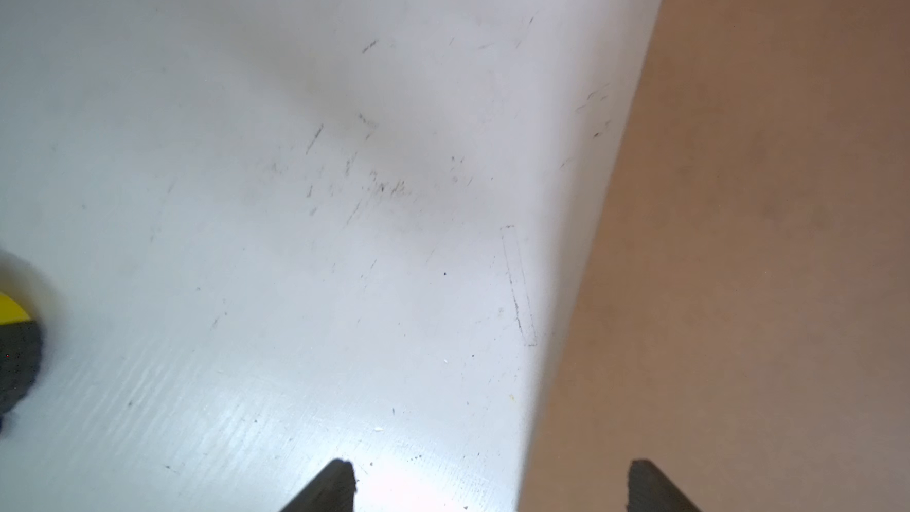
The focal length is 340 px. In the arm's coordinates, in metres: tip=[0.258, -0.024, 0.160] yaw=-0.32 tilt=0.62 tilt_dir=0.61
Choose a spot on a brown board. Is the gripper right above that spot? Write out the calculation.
Brown board: at (801, 243)
Spot straight below the gripper: (401, 367)
Error right in the image ≈ 0.168 m
Error up in the image ≈ 0.071 m
Image right, in the arm's axes = (cos(yaw), sin(yaw)) = (cos(-0.32), sin(-0.32)) = (0.949, -0.315)
Image up, in the arm's axes = (-sin(yaw), cos(yaw)) = (0.315, 0.949)
Move = error right * image right + error up * image up = 0.168 * (0.949, -0.315) + 0.071 * (0.315, 0.949) = (0.182, 0.014) m
Target = tip + move = (0.258, -0.024) + (0.182, 0.014) = (0.440, -0.010) m
Distance to move = sqrt(0.182^2 + 0.014^2) = 0.183 m
Lined up (within 0.02 m)? 0.183 >= 0.02, so no
